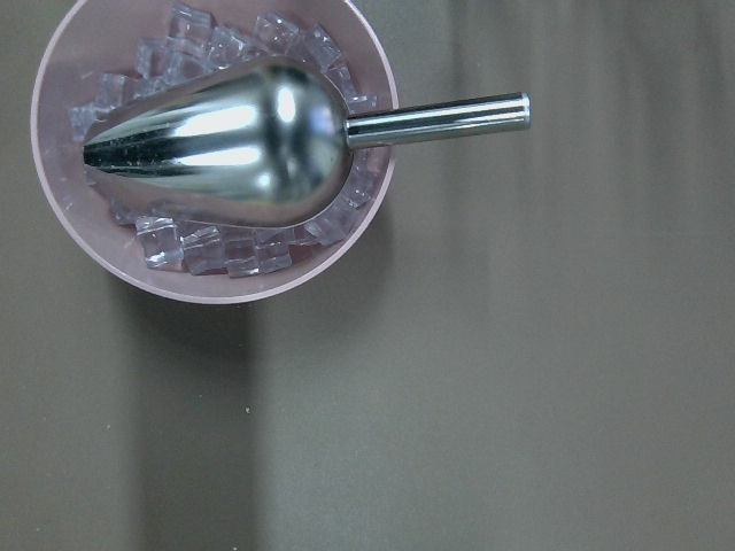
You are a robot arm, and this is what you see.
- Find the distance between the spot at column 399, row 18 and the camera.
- 39.4 cm.
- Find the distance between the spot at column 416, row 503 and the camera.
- 38.7 cm.
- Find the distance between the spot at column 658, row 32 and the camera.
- 40.4 cm.
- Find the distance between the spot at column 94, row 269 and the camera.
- 37.9 cm.
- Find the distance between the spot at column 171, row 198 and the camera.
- 30.1 cm.
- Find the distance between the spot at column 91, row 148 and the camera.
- 29.5 cm.
